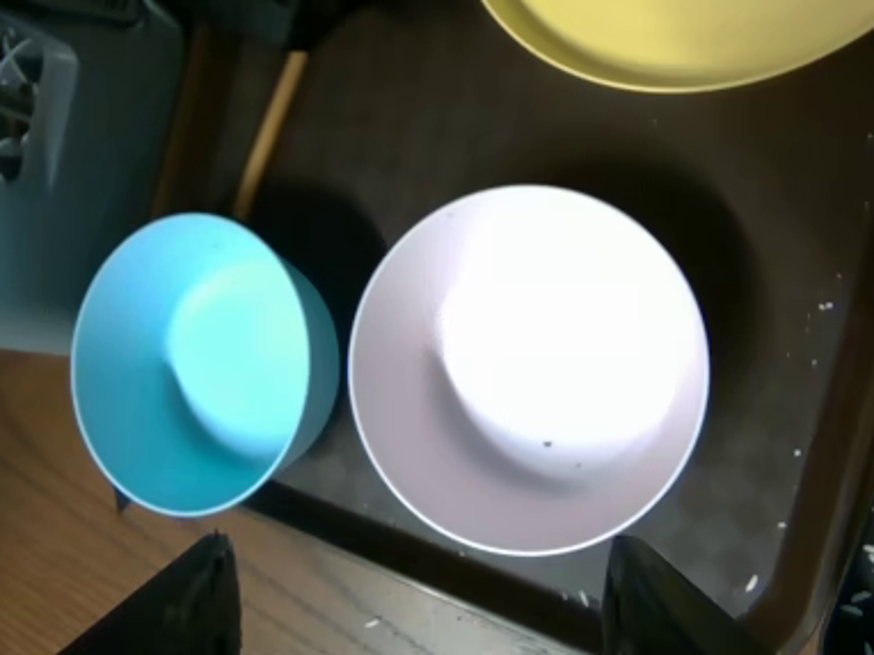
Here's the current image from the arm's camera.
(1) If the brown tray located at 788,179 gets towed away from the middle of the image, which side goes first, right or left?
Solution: Right
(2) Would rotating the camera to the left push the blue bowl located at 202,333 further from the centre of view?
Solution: No
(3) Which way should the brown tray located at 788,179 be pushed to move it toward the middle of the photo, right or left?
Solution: Left
